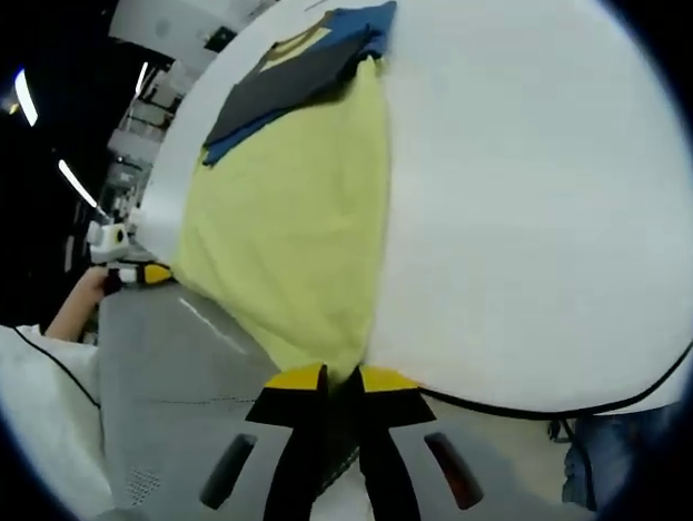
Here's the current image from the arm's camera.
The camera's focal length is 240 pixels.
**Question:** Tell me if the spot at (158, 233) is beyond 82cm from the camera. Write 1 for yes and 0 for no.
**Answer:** 0

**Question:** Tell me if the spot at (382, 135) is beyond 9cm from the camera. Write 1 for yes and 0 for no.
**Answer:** 1

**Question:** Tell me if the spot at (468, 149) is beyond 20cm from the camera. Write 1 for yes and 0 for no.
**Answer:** 0

